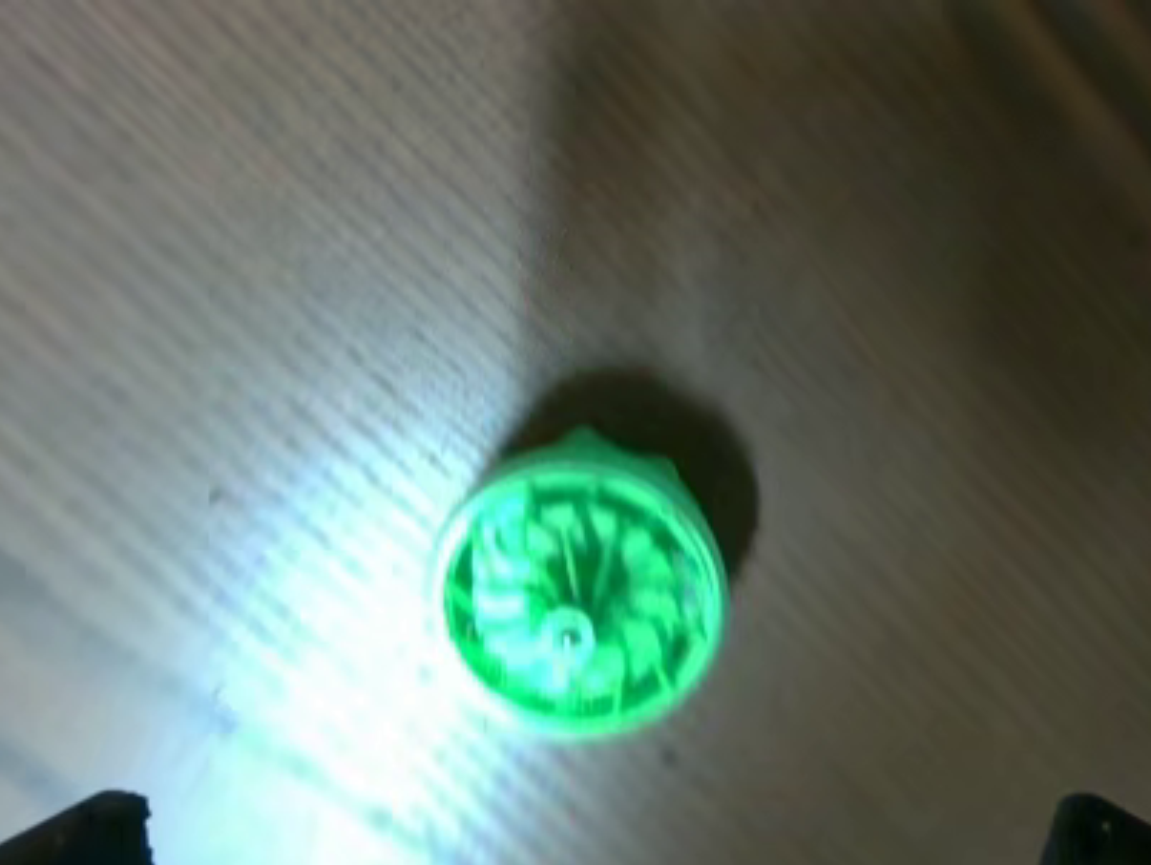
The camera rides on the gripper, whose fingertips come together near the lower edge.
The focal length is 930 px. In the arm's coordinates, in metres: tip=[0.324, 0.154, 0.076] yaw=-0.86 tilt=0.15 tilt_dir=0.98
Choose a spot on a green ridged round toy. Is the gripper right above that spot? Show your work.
Green ridged round toy: at (579, 557)
Where the gripper would land: (592, 596)
Gap right in the image ≈ -0.002 m
Gap up in the image ≈ 0.007 m
Image right, in the arm's axes = (cos(yaw), sin(yaw)) = (cos(-0.86), sin(-0.86)) = (0.652, -0.758)
Image up, in the arm's axes = (-sin(yaw), cos(yaw)) = (0.758, 0.652)
Move = gap right * image right + gap up * image up = -0.002 * (0.652, -0.758) + 0.007 * (0.758, 0.652) = (0.004, 0.006) m
Goal = tip + move = (0.324, 0.154) + (0.004, 0.006) = (0.328, 0.160) m
Distance to move = sqrt(0.004^2 + 0.006^2) = 0.007 m
Lined up (within 0.02 m)? 0.007 < 0.02, so yes
